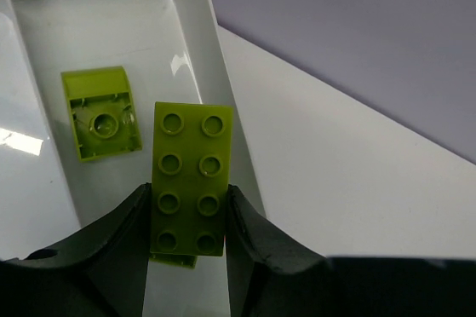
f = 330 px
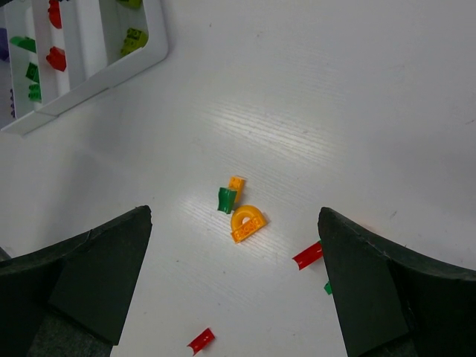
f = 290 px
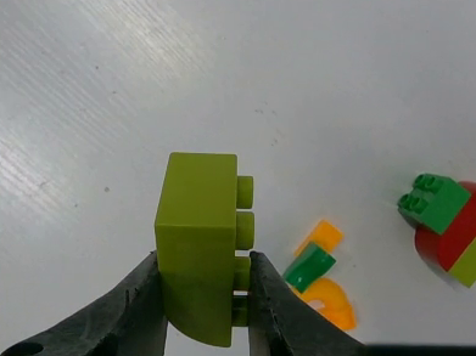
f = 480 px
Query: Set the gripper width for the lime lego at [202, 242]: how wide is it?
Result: Approx. 25mm
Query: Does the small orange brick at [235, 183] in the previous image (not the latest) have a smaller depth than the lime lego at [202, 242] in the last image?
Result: Nope
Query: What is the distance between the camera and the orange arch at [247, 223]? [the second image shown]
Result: Approx. 371mm
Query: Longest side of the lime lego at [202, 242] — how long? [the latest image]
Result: Approx. 55mm
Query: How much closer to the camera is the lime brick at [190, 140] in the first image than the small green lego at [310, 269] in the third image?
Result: 168mm
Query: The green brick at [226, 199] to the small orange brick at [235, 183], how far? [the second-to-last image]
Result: Approx. 26mm
